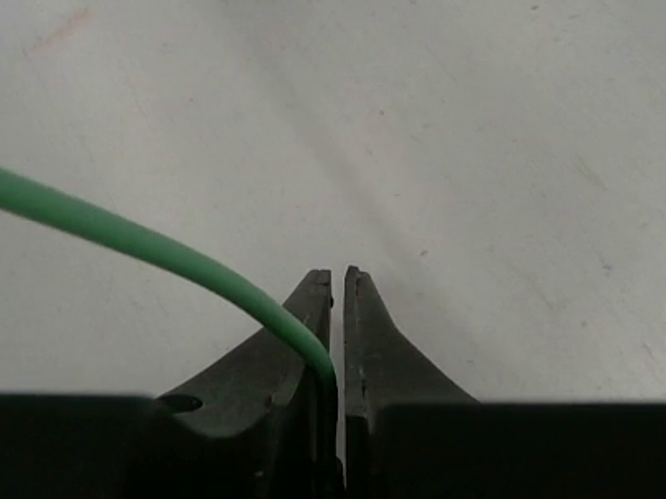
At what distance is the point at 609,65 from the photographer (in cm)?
17.6

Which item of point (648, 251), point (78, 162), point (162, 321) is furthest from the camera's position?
point (78, 162)

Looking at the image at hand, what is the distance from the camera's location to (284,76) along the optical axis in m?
0.20

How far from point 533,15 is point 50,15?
16.5 cm

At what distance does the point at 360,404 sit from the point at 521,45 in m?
0.14

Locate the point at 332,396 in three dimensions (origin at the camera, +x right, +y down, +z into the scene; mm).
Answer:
(0, 24, 107)

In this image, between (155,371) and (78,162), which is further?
(78,162)

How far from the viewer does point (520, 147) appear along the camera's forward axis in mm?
173

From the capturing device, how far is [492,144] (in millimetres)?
176

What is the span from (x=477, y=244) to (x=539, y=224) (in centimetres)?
1.7

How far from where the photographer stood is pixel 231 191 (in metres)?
0.19

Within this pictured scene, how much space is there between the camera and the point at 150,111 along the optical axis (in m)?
0.20

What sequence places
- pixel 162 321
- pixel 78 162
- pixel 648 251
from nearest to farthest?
1. pixel 648 251
2. pixel 162 321
3. pixel 78 162

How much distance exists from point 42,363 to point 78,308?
0.057ft

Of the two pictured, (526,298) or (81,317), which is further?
(81,317)

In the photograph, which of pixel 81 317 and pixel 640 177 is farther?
pixel 81 317

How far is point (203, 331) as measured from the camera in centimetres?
17.6

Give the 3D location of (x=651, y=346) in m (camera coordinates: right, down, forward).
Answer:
(0.076, 0.023, 0.150)

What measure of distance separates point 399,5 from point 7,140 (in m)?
0.13

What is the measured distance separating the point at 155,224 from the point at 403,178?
73mm

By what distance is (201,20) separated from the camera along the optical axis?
21.2 centimetres

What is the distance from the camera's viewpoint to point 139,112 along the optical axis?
0.673 ft

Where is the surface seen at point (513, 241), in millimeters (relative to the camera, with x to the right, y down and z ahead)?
(47, -2, 166)
